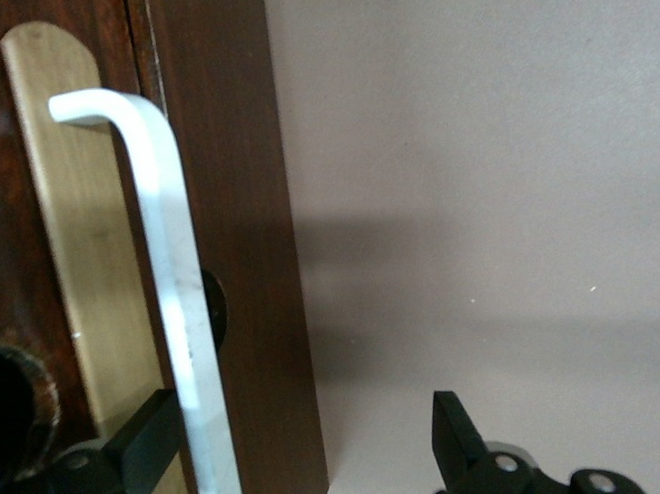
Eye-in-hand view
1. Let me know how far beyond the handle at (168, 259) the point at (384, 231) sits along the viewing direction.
~13.5 cm.
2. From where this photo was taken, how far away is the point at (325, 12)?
~24.2 cm.
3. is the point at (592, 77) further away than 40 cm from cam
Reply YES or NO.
NO.
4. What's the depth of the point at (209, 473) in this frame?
~13.3 cm.
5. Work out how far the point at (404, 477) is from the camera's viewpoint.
~28.6 cm.
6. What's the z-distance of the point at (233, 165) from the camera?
~20.5 cm.
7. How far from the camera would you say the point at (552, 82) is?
~21.2 cm.
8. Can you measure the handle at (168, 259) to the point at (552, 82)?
~19.9 cm.
